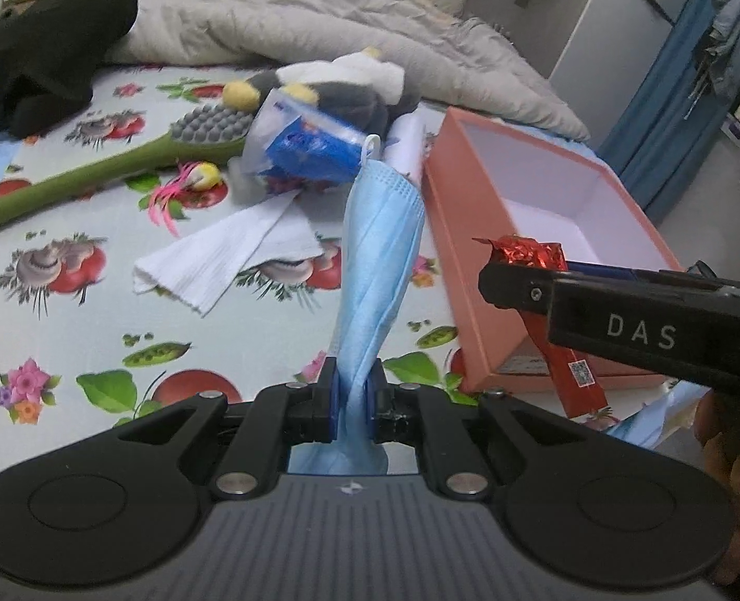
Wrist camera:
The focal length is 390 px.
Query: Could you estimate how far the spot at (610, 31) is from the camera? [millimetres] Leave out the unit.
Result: 1418
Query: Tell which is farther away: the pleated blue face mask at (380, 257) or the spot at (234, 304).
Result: spot at (234, 304)
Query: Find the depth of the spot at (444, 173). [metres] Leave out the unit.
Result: 0.460
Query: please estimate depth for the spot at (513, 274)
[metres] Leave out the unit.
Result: 0.152
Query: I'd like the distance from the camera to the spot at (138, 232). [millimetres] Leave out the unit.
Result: 338
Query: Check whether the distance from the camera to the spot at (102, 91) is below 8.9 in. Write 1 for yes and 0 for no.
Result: 0
